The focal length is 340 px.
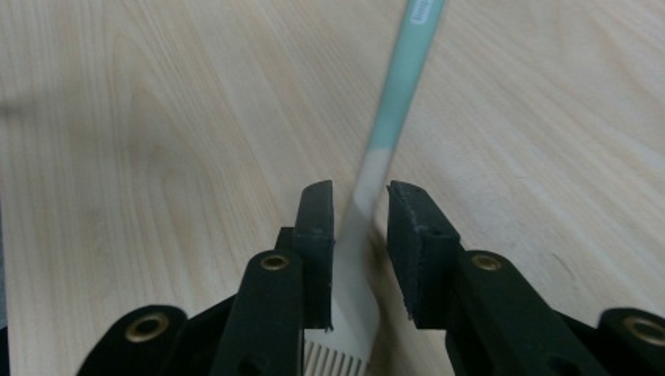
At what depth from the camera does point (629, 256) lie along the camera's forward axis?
10.6 centimetres

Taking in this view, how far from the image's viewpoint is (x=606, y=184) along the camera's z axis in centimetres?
11.5

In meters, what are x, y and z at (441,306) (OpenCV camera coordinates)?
(0.023, 0.025, 0.071)

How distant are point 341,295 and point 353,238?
19mm

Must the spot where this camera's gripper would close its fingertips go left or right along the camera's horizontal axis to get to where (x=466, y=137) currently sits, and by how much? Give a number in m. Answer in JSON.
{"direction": "right", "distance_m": 0.042}

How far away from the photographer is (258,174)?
134 millimetres

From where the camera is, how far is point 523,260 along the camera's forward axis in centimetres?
11.0

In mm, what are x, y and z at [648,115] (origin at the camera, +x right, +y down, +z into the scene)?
(115, -26, 123)

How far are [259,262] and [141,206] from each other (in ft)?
0.300

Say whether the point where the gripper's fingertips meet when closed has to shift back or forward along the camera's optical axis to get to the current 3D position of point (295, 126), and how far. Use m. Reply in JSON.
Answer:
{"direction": "forward", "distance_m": 0.028}

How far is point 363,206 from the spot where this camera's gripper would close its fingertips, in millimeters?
7

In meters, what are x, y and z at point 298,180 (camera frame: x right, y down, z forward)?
(-0.013, -0.003, 0.131)

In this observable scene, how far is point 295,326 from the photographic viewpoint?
5.2cm

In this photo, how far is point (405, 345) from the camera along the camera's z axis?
10.4 centimetres

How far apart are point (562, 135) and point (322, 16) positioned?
0.116 meters

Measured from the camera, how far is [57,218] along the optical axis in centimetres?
13.8

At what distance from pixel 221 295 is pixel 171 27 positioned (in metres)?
0.140

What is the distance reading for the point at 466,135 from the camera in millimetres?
129

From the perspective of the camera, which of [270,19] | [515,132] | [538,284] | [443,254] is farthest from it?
[270,19]

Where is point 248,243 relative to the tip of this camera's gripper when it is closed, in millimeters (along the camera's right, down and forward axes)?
(-39, 14, 11)

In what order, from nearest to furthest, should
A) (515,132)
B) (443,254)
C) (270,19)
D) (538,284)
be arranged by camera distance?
(443,254) < (538,284) < (515,132) < (270,19)

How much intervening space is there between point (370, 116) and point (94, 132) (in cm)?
12.4

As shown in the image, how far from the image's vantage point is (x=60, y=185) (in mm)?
144

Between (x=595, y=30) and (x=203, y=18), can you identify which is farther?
(x=203, y=18)

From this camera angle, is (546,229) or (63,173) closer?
(546,229)

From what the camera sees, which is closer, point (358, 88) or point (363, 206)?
point (363, 206)

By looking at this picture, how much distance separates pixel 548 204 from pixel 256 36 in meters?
0.143
